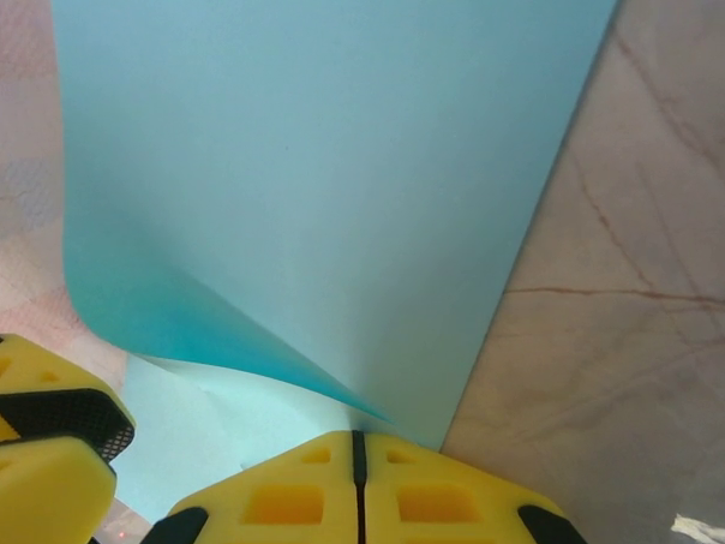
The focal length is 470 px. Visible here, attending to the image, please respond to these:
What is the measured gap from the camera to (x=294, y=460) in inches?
2.97

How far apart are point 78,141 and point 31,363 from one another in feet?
0.17

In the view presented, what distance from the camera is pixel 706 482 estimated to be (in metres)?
0.06

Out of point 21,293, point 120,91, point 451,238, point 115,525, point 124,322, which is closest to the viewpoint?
point 451,238

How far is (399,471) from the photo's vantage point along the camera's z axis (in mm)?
72

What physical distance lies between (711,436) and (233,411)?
0.327ft

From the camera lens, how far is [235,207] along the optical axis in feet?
0.28

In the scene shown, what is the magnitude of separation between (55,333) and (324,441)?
0.15 meters

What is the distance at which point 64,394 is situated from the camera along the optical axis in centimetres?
9.3

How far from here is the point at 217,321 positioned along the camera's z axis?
10.6 centimetres

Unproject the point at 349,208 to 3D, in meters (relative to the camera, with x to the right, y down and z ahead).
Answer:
(-0.002, -0.009, 0.071)

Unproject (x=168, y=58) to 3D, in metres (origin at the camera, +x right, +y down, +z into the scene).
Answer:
(-0.033, -0.036, 0.079)

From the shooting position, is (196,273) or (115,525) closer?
(196,273)

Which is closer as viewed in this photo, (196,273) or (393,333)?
(393,333)

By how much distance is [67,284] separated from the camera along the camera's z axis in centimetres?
14.8

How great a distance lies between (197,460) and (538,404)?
119 millimetres

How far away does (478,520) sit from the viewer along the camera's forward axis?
6.1 centimetres

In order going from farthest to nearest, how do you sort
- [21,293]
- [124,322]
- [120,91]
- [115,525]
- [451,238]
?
[115,525] > [21,293] > [124,322] > [120,91] > [451,238]

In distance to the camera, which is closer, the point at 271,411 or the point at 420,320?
the point at 420,320

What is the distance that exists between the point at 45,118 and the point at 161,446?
110mm

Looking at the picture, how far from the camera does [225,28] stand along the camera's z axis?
0.228 feet

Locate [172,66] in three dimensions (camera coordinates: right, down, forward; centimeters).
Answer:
(-3.2, -3.5, 8.0)
